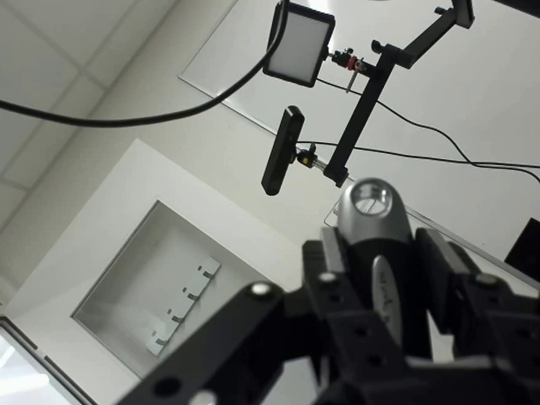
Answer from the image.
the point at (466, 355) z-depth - 0.4 feet
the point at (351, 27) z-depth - 6.4 feet
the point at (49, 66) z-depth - 6.6 feet
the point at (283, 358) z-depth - 0.4 feet
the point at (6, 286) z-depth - 7.1 feet
